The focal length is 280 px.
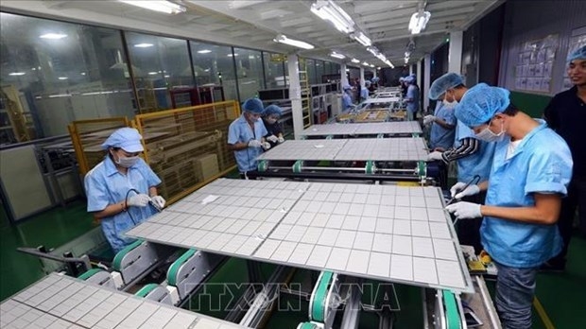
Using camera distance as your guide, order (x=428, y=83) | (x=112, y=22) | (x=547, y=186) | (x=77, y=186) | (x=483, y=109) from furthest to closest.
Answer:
(x=428, y=83), (x=77, y=186), (x=112, y=22), (x=483, y=109), (x=547, y=186)

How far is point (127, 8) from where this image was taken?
3.37 metres

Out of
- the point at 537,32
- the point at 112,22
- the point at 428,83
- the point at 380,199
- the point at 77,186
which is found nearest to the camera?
the point at 380,199

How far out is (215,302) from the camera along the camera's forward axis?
2586 mm

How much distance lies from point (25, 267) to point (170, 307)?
3564mm

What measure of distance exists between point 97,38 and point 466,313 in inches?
270

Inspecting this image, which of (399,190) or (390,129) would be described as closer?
(399,190)

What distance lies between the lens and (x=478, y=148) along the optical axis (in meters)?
2.26

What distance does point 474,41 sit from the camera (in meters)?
6.85

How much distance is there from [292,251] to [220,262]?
597 millimetres

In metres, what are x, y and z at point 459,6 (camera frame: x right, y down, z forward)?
(2.52, -2.39, 4.23)

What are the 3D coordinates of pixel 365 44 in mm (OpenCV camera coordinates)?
(1654, -2735, 6418)

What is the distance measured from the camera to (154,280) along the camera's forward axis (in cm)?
175

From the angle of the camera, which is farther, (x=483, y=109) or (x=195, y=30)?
(x=195, y=30)

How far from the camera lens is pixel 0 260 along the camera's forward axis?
3525 millimetres

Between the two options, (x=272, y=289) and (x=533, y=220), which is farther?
(x=272, y=289)

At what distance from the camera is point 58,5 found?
288 centimetres

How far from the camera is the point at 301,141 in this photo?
4.23 m

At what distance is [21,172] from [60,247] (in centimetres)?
208

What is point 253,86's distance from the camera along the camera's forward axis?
9000 millimetres

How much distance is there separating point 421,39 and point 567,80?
212 inches

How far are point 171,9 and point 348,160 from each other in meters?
2.34

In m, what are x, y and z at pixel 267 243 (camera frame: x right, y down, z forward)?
(-0.13, 0.42, 1.48)
